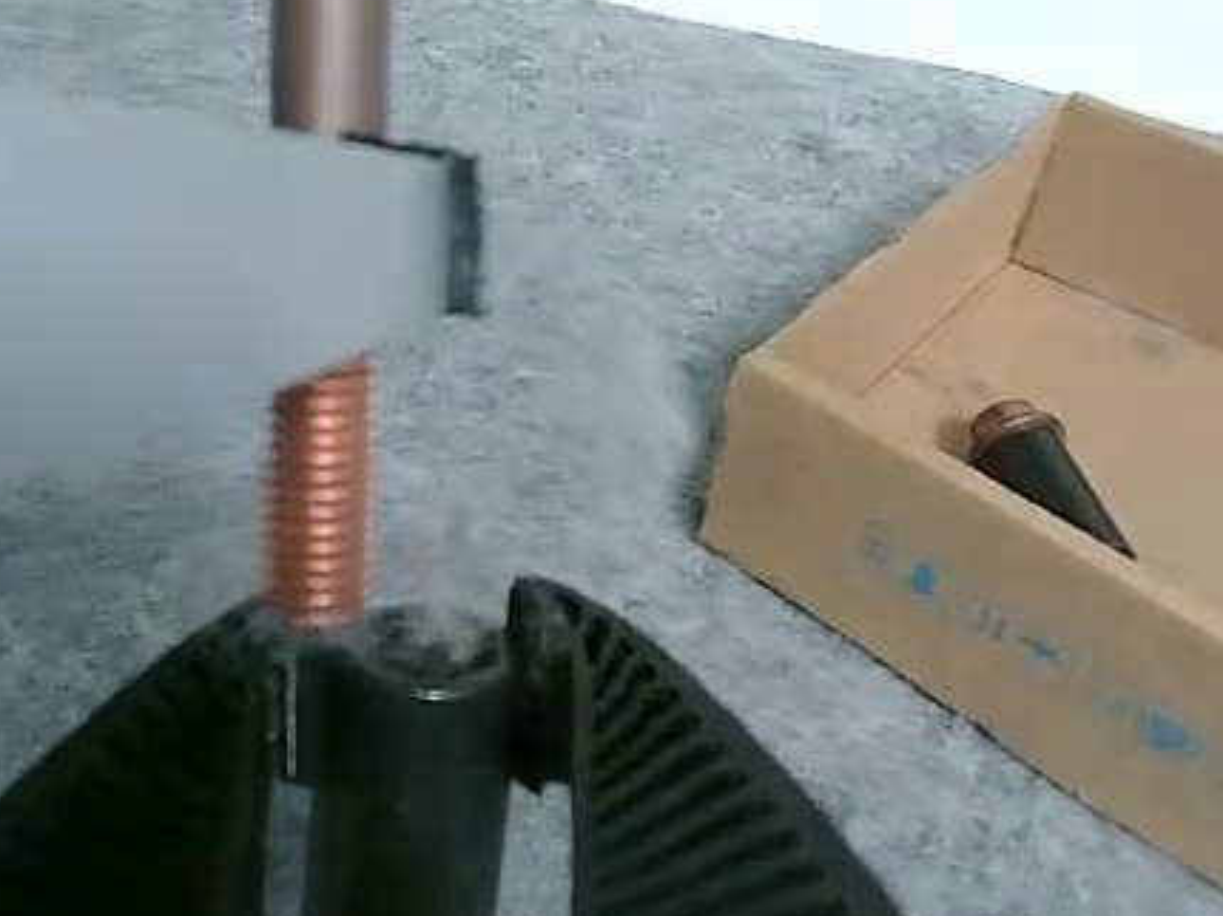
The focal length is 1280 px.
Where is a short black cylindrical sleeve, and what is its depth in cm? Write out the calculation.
Location: (399, 849)
Edges: (311, 822), (504, 822)
Size in the image = 504 - 311 = 193 px
True size ≈ 1.7 cm
Distance from the camera = focal length * true size / size in the image = 1280 * 1.7 / 193 = 11.3 cm
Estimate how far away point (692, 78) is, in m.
0.437
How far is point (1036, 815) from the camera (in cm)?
22.7
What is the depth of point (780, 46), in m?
0.456
